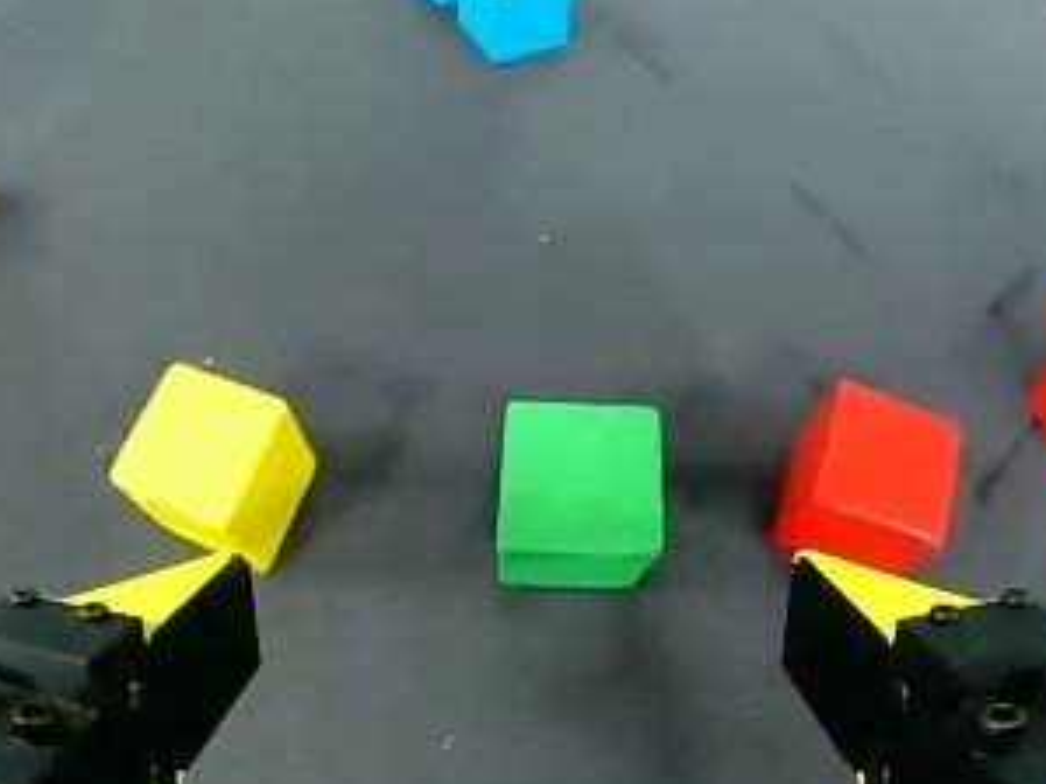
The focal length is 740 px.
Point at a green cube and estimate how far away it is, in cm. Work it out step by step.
Pixel: (582, 467)
Endpoints: (502, 492), (663, 499)
Size in the image = √((663 − 502)² + (499 − 492)²) = 161 px
Actual size ≈ 2.9 cm
Distance from the camera = focal length × actual size ÷ size in the image = 740 × 2.9 ÷ 161 = 13.3 cm
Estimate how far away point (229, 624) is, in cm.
9.3
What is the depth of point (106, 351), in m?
0.175
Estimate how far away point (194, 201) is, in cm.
20.7
